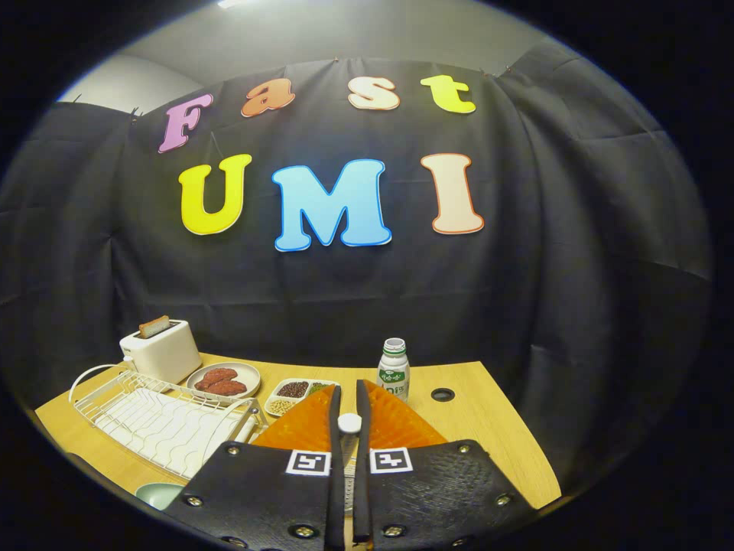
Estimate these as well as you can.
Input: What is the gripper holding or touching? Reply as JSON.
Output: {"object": "small white rounded item", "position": "between the gripper fingers"}
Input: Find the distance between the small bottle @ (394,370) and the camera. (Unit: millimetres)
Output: That's 396 mm.
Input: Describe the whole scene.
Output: A gripper with black and orange fingers reaches over a light wooden table holding a toaster with bread, a white wire rack, a plate of brown food, a sectioned dish of small items and a bottle. Behind the table hangs a black curtain with colourful letters spelling "Fast UMI".
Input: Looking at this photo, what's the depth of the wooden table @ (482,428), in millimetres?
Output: The camera is 361 mm from the wooden table @ (482,428).
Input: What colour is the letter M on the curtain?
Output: The letter M is blue.
